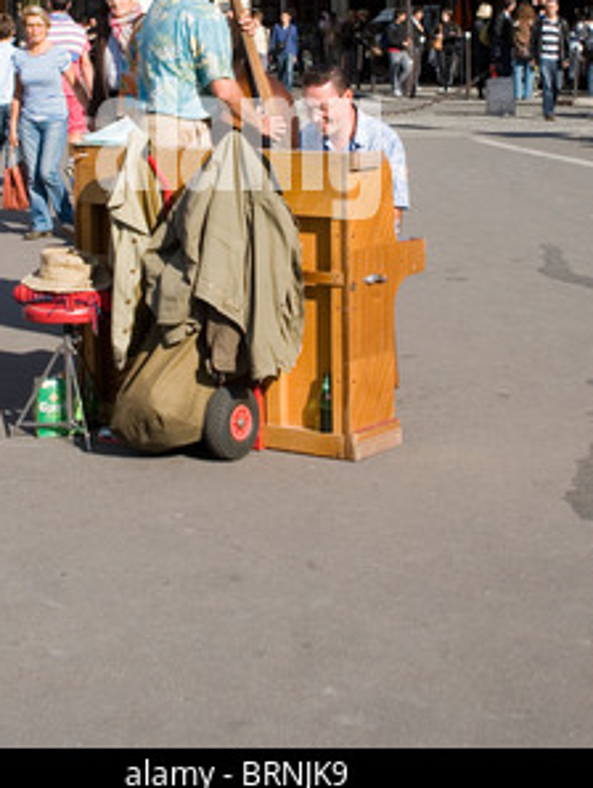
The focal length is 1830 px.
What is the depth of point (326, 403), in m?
6.668
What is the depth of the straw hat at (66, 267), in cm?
696.9
